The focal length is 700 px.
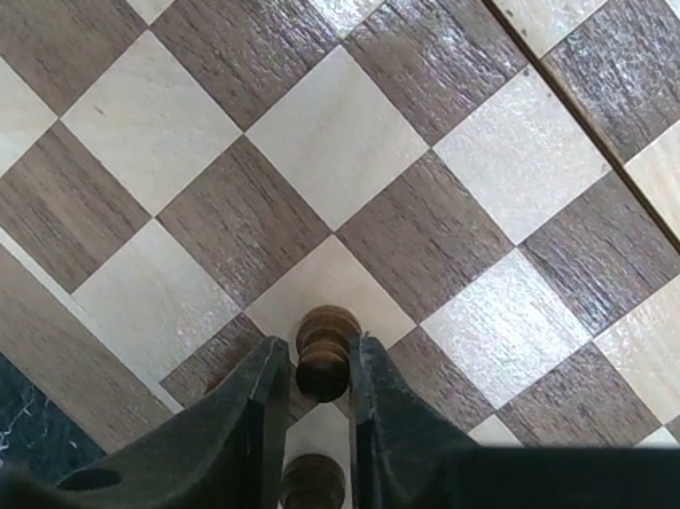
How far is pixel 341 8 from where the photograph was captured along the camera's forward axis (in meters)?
0.151

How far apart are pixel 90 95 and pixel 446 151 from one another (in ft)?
0.266

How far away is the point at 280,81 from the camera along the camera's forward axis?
0.511 ft

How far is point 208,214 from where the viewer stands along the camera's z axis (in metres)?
0.164

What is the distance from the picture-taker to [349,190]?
161 mm

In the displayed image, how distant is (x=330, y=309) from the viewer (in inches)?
6.58

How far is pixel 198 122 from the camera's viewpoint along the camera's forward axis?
15.9 cm

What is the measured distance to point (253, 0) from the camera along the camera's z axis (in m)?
0.152

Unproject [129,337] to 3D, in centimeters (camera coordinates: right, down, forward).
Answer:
(-5.2, 2.1, 17.3)

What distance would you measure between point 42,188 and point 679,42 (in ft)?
0.483

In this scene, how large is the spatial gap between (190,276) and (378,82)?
0.209 ft

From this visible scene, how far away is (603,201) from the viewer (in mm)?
159

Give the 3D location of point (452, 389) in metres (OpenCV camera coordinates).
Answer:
(0.028, 0.034, 0.172)

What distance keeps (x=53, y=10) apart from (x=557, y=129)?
11.4 cm
